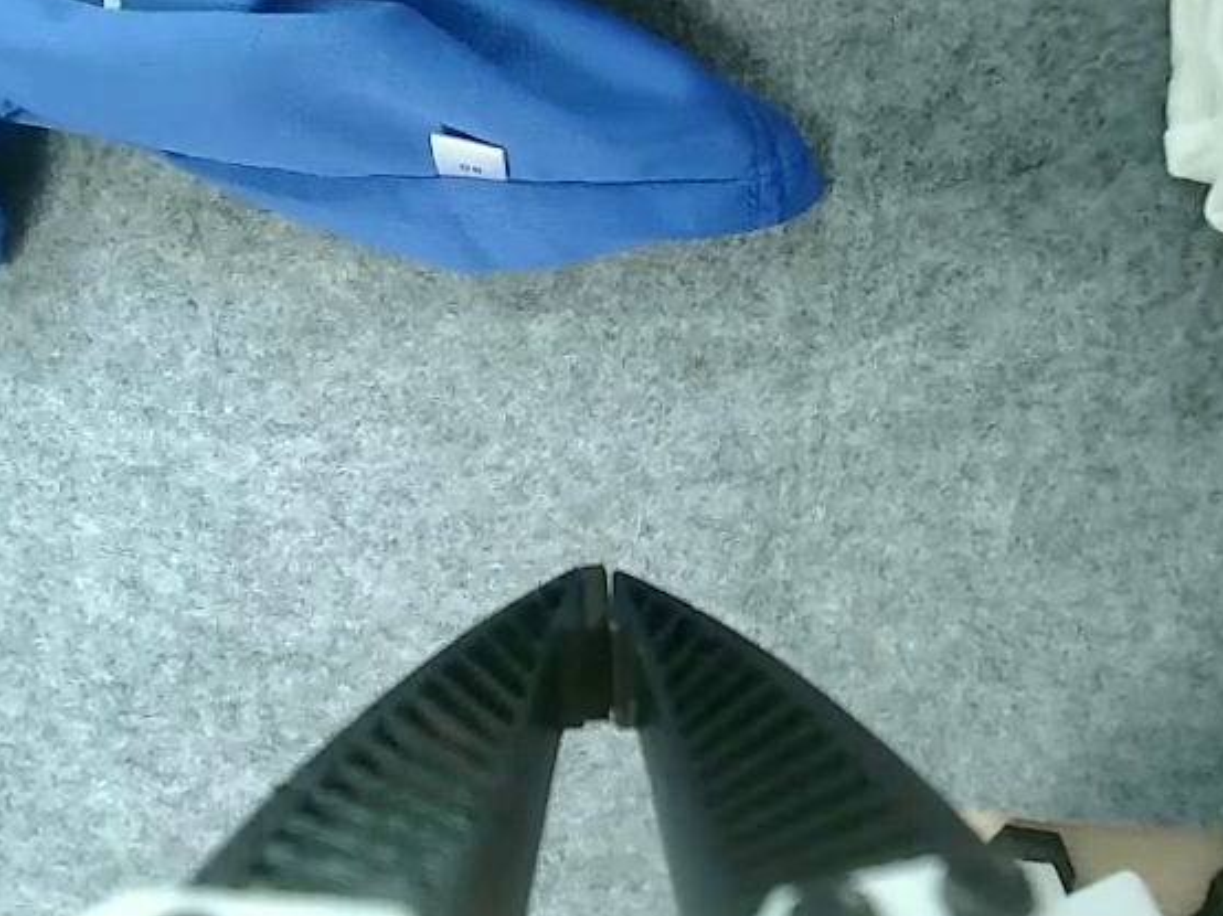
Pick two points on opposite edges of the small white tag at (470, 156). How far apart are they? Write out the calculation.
True size ≈ 1.4 cm
Endpoints: (434, 153), (506, 160)
Apparent size = √((506 - 434)² + (160 - 153)²) = 72 px
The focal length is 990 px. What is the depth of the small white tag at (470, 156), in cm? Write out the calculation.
Depth = focal length · true size / apparent size = 990 · 1.4 / 72 = 19.2 cm
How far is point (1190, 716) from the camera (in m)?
0.235
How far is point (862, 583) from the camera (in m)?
0.236
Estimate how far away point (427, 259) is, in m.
0.215
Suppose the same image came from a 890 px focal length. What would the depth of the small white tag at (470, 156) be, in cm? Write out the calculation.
Depth = focal length · true size / apparent size = 890 · 1.4 / 72 = 17.3 cm
